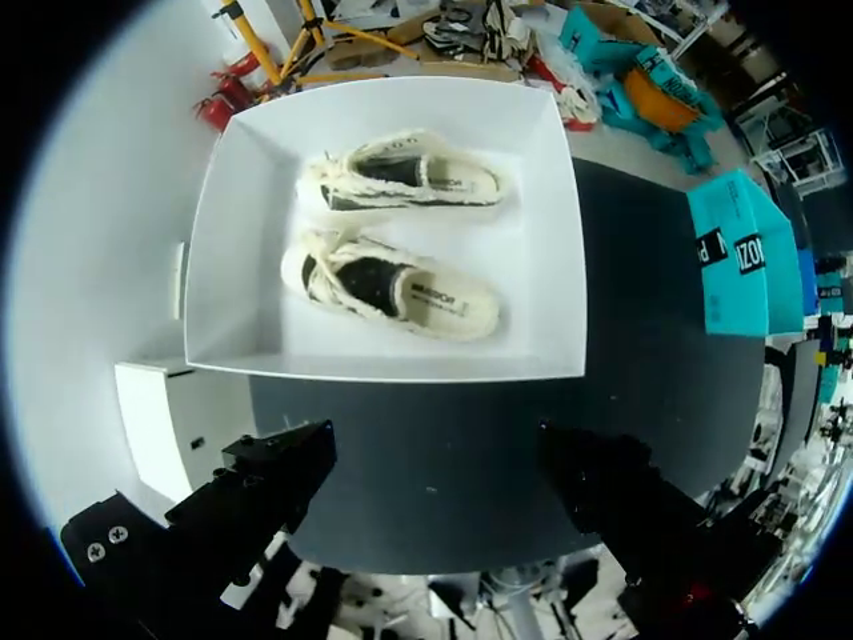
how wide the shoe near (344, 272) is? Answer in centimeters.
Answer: Just about 7.4 centimeters.
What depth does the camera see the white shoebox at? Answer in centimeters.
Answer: Estimated at 31.2 centimeters.
